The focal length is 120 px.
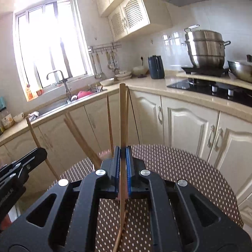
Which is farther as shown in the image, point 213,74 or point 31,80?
point 31,80

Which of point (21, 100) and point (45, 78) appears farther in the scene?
point (45, 78)

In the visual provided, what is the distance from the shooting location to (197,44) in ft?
1.65

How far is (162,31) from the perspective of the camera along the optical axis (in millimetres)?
995

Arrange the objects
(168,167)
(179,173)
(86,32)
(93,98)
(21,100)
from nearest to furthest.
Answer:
(179,173), (168,167), (93,98), (21,100), (86,32)

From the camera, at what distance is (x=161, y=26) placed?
2.769 ft

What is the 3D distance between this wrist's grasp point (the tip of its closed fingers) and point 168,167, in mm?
260

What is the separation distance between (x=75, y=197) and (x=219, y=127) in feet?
2.07

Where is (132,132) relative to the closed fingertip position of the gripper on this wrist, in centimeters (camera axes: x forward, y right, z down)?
(115.9, 7.0, 4.3)

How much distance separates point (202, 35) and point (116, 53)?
124.1 centimetres

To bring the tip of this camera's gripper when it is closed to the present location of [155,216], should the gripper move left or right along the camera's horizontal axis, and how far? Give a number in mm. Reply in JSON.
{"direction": "right", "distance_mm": 16}

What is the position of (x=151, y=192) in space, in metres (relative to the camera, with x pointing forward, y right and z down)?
(0.062, 0.015, 0.040)

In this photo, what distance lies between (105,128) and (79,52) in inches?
43.59

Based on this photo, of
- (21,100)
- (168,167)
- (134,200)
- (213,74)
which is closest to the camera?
(134,200)

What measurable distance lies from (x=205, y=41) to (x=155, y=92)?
50.6 cm

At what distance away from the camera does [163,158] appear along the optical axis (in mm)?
370

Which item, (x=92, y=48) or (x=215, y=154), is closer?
(x=215, y=154)

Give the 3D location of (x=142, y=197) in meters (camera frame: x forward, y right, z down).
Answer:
(0.069, 0.011, 0.048)

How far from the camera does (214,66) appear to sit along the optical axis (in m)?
0.52

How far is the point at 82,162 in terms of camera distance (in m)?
0.43

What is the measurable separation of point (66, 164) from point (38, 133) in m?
0.41

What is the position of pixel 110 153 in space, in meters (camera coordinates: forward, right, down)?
(0.292, -0.039, 0.068)

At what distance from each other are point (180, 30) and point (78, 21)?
1291 millimetres

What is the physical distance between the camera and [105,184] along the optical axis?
0.07 meters

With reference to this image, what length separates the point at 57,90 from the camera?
1.24 m

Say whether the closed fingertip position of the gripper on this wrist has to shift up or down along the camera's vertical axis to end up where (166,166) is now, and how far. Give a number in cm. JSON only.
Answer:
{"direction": "down", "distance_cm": 9.7}

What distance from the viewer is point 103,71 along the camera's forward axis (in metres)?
1.46
